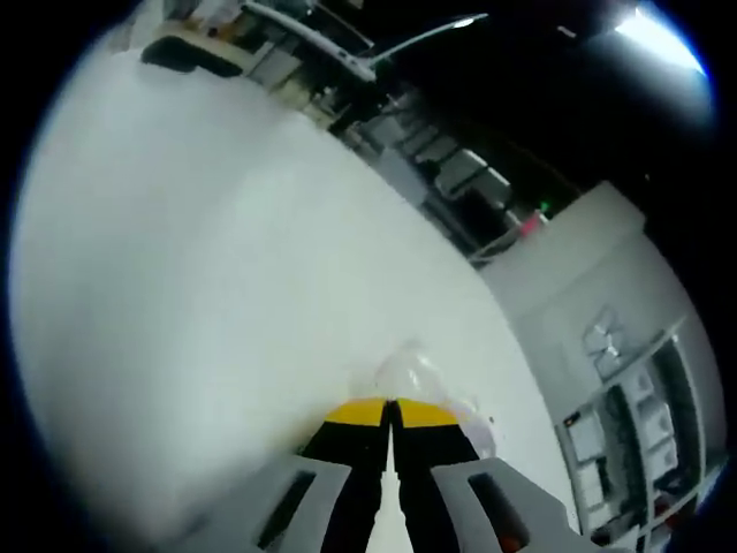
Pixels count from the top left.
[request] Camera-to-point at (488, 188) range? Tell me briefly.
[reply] It's roughly 3.37 m from the lens.
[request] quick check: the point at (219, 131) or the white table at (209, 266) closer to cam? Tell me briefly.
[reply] The white table at (209, 266), I think.
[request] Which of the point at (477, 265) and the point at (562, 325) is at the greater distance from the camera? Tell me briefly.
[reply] Probably the point at (477, 265).
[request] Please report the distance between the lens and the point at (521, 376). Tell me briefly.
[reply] Roughly 0.50 m from the viewpoint.
